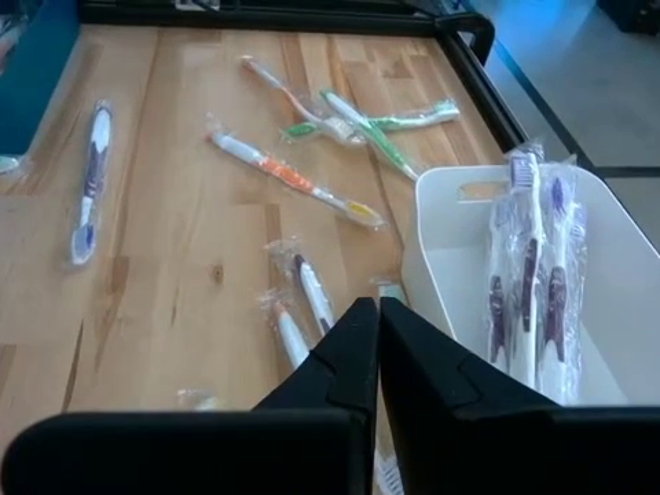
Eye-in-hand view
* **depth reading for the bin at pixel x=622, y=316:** 28.2 centimeters.
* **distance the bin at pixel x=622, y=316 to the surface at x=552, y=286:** 7.1 centimeters.
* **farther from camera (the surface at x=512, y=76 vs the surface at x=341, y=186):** The surface at x=512, y=76.
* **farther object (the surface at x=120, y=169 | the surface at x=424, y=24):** The surface at x=424, y=24.
